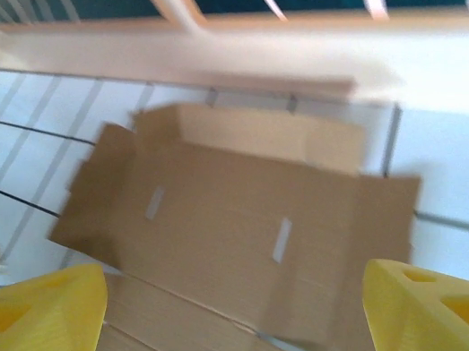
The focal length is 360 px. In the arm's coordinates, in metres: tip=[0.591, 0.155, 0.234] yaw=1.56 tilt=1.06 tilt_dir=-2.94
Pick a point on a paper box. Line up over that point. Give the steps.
Paper box: at (243, 218)
Going straight down, the gripper lands at: (335, 336)
Offset right in the picture ≈ -0.068 m
Offset up in the picture ≈ 0.103 m
Picture right, in the arm's axes = (cos(yaw), sin(yaw)) = (cos(1.56), sin(1.56)) = (0.011, 1.000)
Picture up, in the arm's axes = (-sin(yaw), cos(yaw)) = (-1.000, 0.011)
Move = offset right × picture right + offset up × picture up = -0.068 × (0.011, 1.000) + 0.103 × (-1.000, 0.011) = (-0.104, -0.067) m
New position = tip + move = (0.591, 0.155) + (-0.104, -0.067) = (0.487, 0.088) m
Length of the move = √((-0.104)² + (-0.067)²) = 0.124 m
Lined up before moving (within 0.02 m)? 0.124 ≥ 0.02, so no
